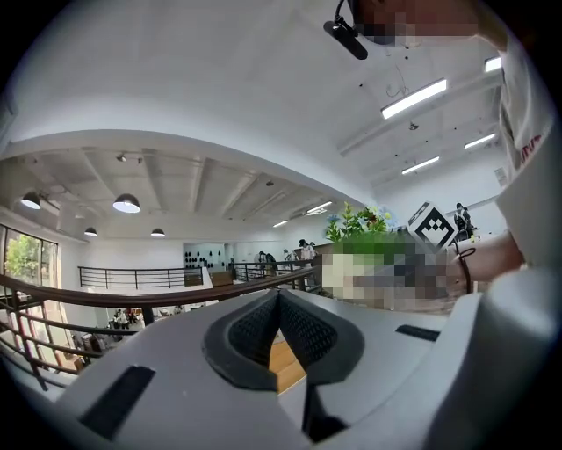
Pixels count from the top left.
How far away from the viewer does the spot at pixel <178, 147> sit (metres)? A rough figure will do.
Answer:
0.88
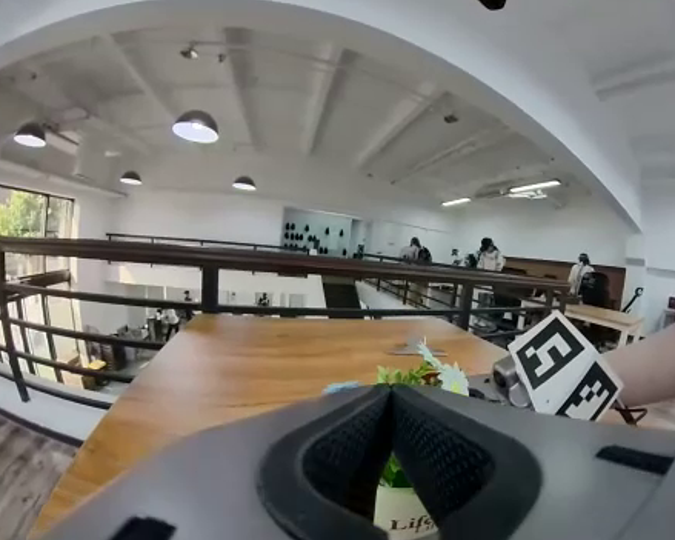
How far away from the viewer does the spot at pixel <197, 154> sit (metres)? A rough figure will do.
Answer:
5.50
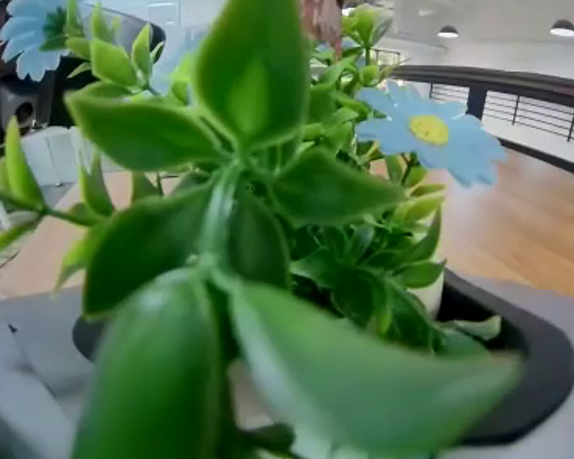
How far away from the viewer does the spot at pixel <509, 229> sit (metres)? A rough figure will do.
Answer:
0.23
